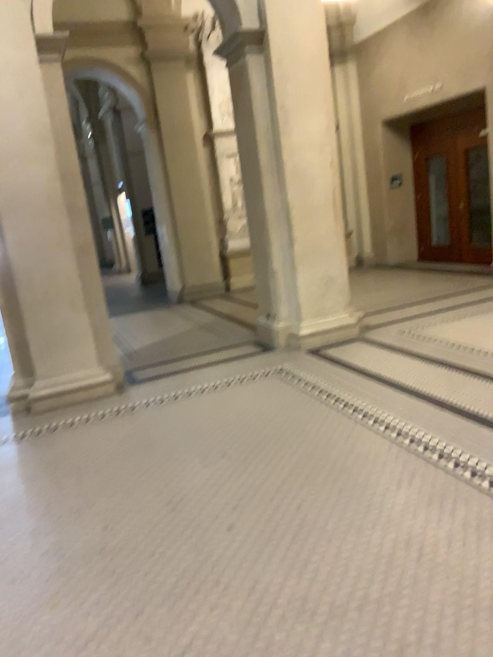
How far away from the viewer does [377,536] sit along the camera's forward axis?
8.07ft

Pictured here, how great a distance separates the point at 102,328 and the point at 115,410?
819 millimetres

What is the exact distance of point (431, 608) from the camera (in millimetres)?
2004

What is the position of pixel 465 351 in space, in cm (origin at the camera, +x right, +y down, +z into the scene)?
(196, 27, 489)

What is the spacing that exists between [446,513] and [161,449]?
74.6 inches

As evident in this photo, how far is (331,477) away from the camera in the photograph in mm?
3025

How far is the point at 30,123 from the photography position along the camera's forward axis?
4.52 metres

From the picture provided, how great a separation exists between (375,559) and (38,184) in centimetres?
388

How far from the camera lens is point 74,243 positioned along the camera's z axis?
4824 millimetres

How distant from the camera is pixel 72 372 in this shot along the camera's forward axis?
191 inches

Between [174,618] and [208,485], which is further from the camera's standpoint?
[208,485]

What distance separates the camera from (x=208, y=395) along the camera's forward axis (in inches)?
183

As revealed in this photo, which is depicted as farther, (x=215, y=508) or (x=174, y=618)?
(x=215, y=508)

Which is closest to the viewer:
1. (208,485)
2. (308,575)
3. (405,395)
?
(308,575)

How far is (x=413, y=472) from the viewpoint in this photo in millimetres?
2973

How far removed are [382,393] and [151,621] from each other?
261cm

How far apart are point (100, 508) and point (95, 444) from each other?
0.97 metres

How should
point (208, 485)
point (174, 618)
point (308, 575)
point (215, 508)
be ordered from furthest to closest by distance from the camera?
point (208, 485), point (215, 508), point (308, 575), point (174, 618)

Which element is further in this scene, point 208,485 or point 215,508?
point 208,485

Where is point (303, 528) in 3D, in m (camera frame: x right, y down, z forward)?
(0.27, 0.98, 2.58)

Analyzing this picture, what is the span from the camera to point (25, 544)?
2797 mm

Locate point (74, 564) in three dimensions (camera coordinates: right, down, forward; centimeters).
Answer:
(-80, 114, 255)

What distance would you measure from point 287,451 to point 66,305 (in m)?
2.51
